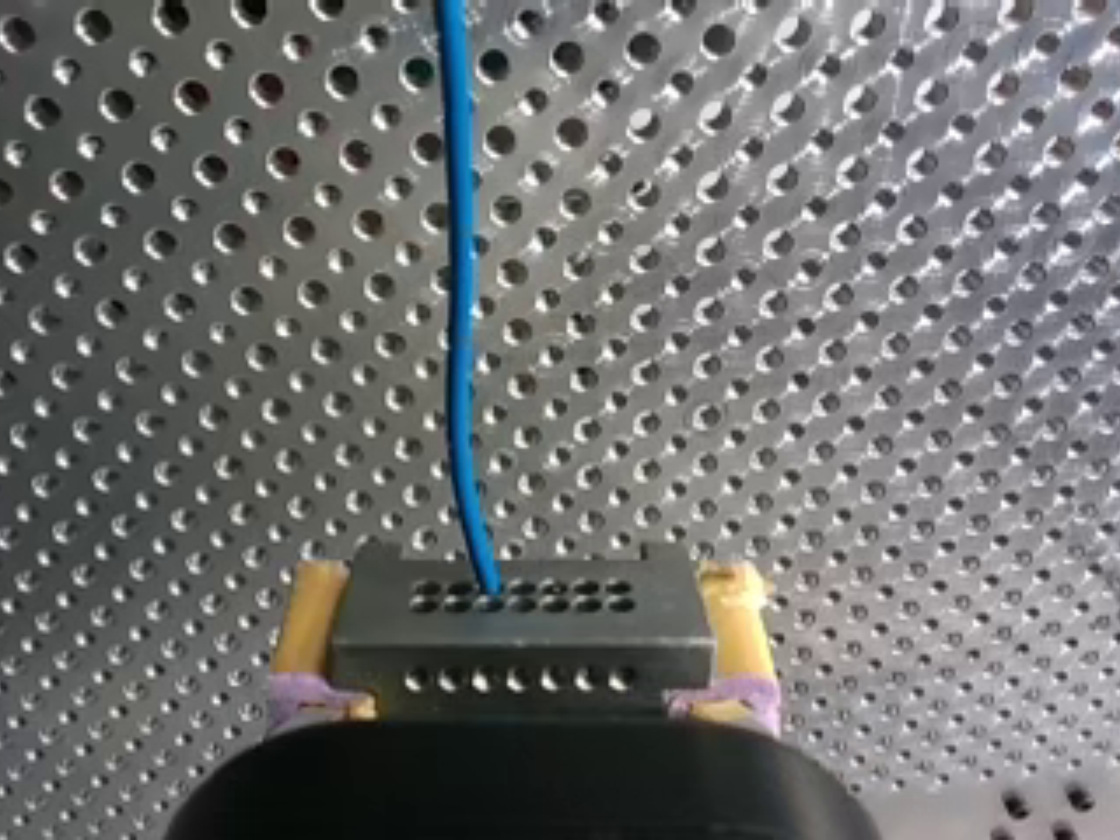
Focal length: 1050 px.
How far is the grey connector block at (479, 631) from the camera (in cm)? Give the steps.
Real size ~ 4.1 cm
Opposite edges: (330, 631), (708, 631)
Size in the image = 708 - 330 = 378 px
Distance from the camera = focal length * real size / size in the image = 1050 * 4.1 / 378 = 11.4 cm
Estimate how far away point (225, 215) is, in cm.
30.0
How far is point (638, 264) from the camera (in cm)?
31.9
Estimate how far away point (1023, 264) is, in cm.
32.5
